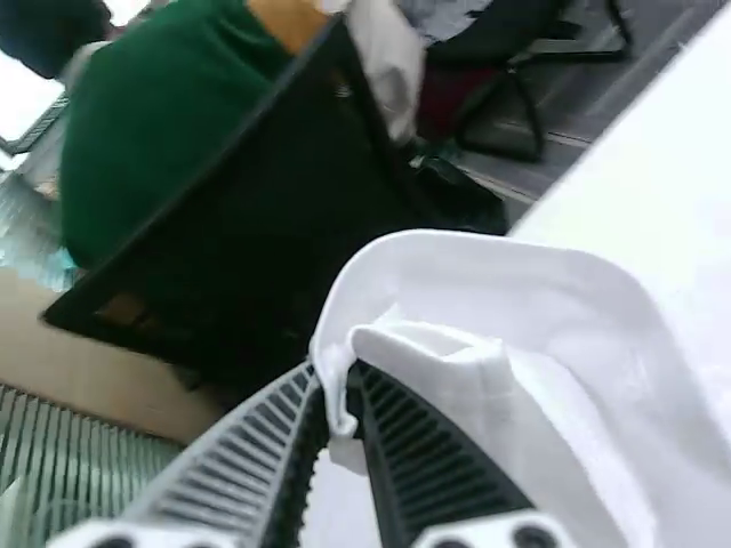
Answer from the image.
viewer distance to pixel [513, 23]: 1.46 m
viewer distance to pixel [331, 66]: 0.60 m
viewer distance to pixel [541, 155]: 1.60 m
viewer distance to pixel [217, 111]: 0.68 m
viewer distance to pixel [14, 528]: 0.81 m
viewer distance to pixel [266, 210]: 0.67 m
